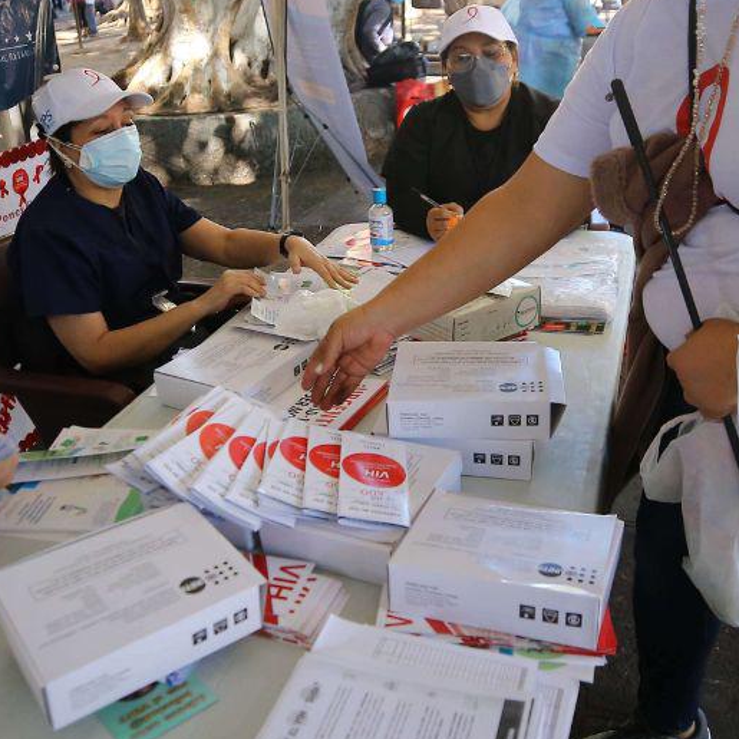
Query: Which is at a greater distance from the camera, the point at (655, 729) or the beaded necklace?
Result: Seen from the camera, of the point at (655, 729) and the beaded necklace the further one is the point at (655, 729).
Query: From the camera's viewpoint, is the test kit box at (122, 607) closer in than the white plastic bag? Return a boolean.
Result: true
Query: Going by depth from the camera, is the point at (165, 613) the nearer one relative to the point at (688, 264)? Return a boolean.
Result: true
Query: How far into the scene is the point at (722, 274), counting from the camera?
Result: The depth of the point at (722, 274) is 94.8 cm.
Query: Using depth, how far is the beaded necklace at (696, 58) from the test kit box at (122, 607)?
Result: The distance from the beaded necklace at (696, 58) to the test kit box at (122, 607) is 67.8 cm.
